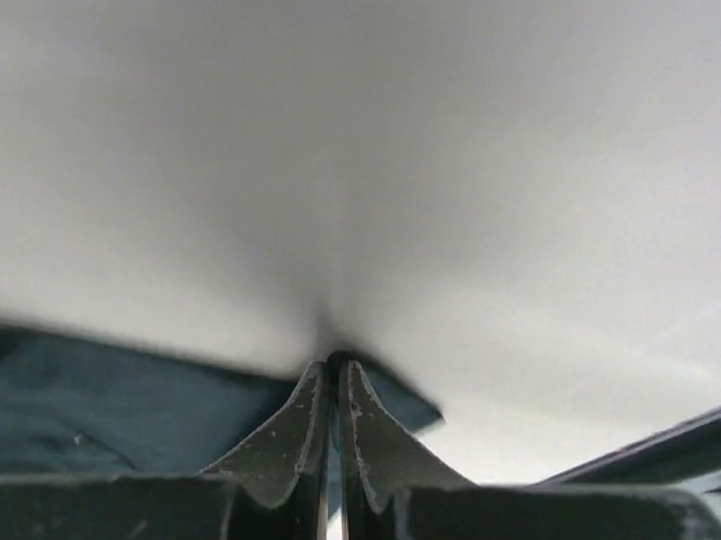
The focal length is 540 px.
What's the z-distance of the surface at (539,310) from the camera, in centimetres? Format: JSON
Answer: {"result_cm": 12.8}
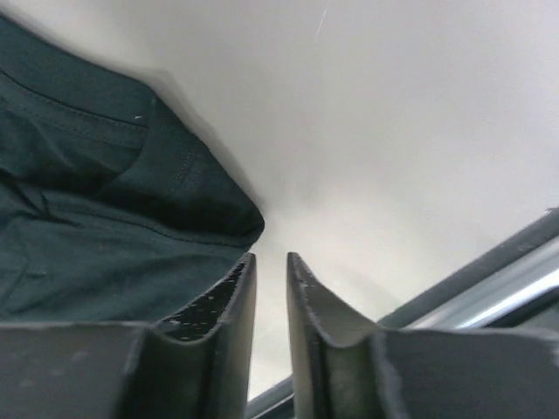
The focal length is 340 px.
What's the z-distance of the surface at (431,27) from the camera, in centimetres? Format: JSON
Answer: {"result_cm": 12.3}
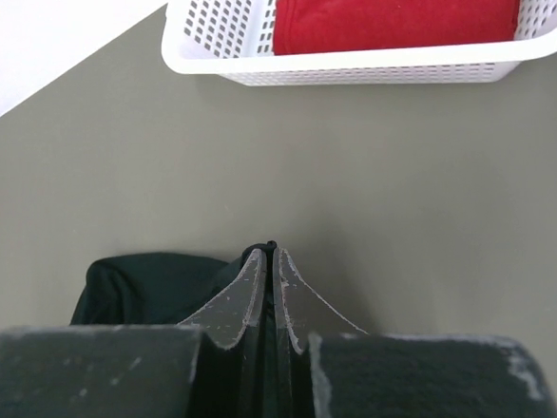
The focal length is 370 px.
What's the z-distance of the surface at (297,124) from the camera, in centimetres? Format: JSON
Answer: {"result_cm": 41.0}
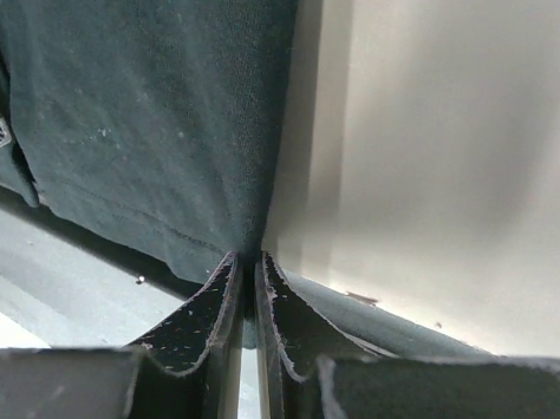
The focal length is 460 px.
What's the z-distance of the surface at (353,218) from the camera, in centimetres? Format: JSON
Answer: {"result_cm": 13.1}
